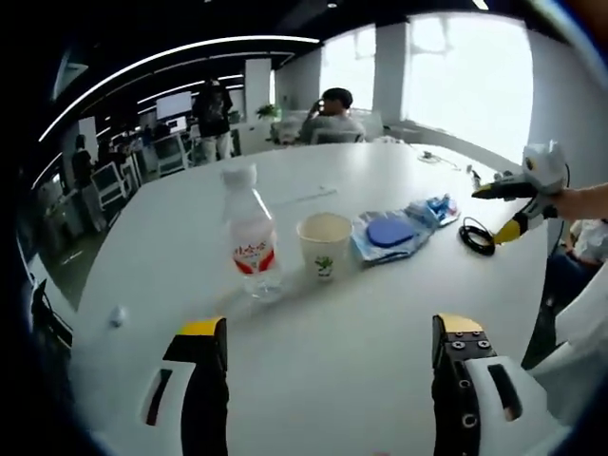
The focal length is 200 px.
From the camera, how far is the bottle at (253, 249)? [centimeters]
19.3 cm.
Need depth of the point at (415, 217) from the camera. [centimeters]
42.1 cm.
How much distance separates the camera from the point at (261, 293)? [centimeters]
24.5 cm.
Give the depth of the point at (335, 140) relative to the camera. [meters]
1.335 m.
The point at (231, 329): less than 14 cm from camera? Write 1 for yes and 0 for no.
0
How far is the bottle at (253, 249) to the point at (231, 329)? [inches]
4.6 in.
